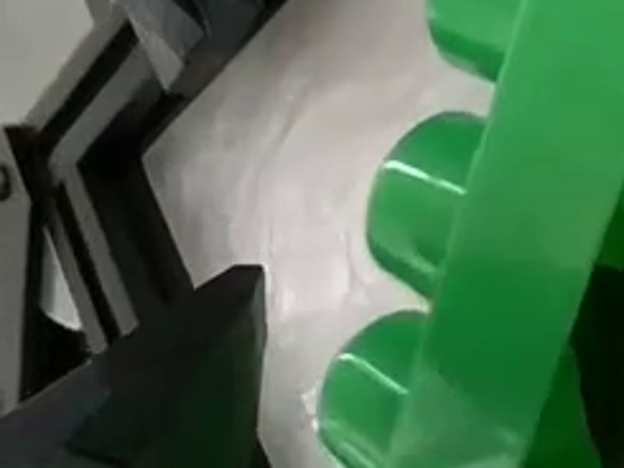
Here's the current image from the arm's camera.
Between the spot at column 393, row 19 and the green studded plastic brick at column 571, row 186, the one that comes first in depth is the green studded plastic brick at column 571, row 186.
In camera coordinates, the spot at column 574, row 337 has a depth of 10.1 cm.
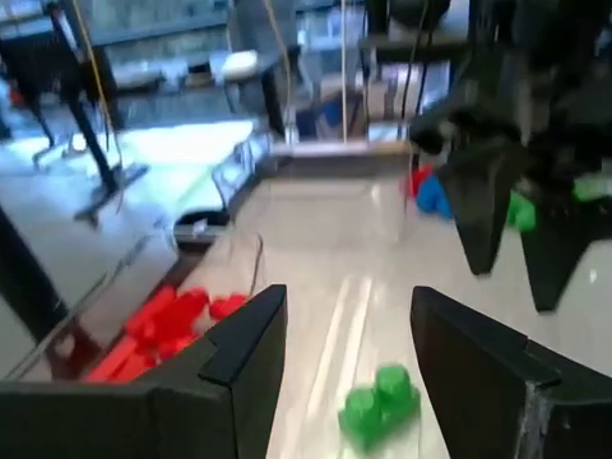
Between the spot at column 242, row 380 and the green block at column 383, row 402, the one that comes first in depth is the spot at column 242, row 380.
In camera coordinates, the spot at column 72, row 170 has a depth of 340.1 cm.
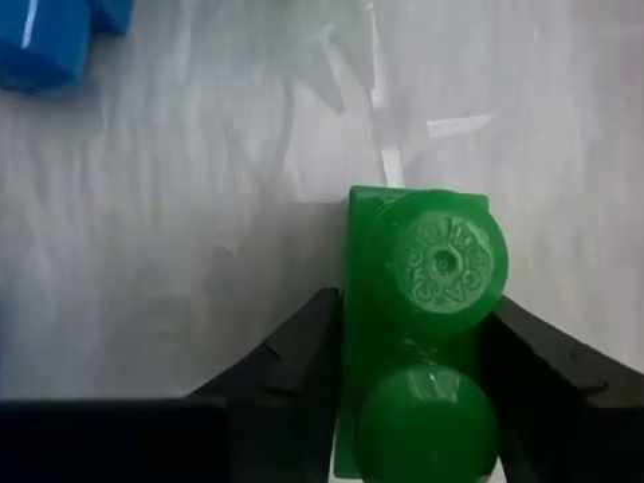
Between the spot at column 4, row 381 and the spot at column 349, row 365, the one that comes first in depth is the spot at column 349, row 365.
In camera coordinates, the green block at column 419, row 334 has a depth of 7.8 cm.
